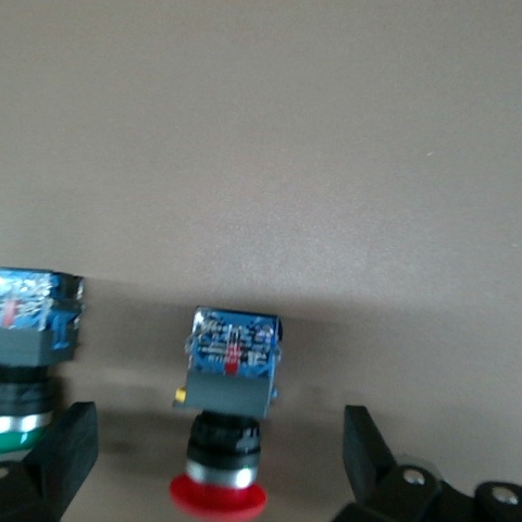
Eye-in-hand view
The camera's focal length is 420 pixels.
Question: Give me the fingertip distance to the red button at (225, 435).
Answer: ~0.7 cm

